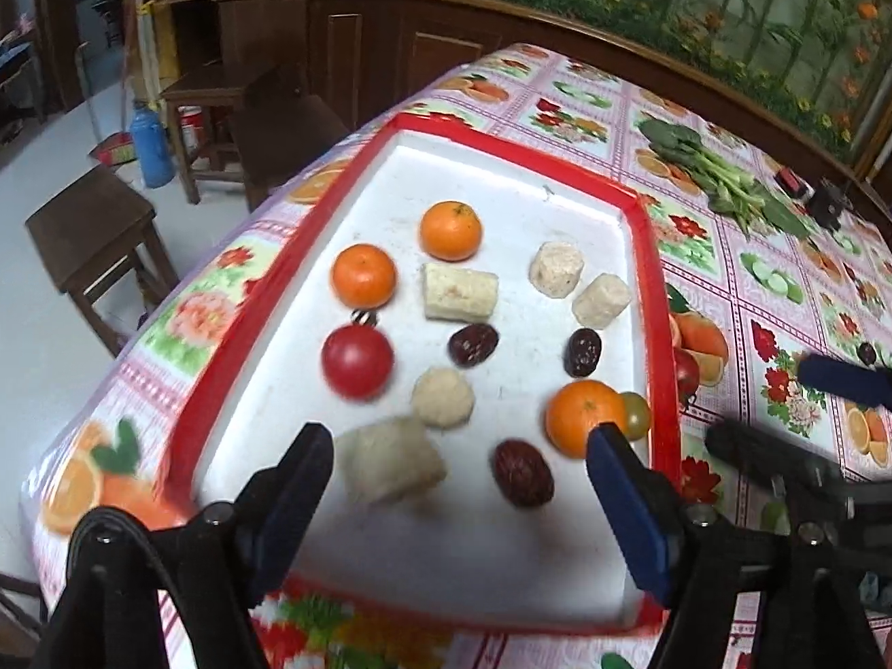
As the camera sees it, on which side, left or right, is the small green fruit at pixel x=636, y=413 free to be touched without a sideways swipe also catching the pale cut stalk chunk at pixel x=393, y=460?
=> right
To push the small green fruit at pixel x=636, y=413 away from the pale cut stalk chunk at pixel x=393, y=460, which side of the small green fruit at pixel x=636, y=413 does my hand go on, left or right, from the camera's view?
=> left
